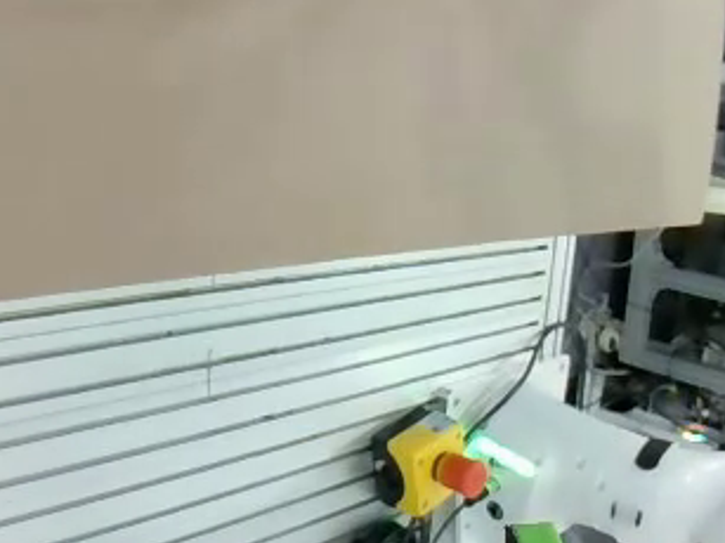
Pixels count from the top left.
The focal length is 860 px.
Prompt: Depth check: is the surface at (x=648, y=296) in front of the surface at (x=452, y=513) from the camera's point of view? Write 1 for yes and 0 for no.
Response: 0

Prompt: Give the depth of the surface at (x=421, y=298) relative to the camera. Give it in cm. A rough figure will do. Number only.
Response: 84

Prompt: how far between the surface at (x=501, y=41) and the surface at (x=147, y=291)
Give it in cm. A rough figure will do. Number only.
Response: 32

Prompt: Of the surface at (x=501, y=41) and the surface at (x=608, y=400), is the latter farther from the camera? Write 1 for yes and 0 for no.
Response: 1

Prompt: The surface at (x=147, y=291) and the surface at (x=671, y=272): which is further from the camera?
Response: surface at (x=671, y=272)

